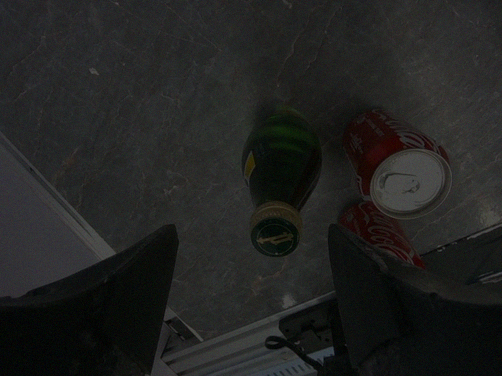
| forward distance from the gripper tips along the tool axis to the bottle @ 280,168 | 2.2 in |
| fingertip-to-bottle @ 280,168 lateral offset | 0.7 in to the right |
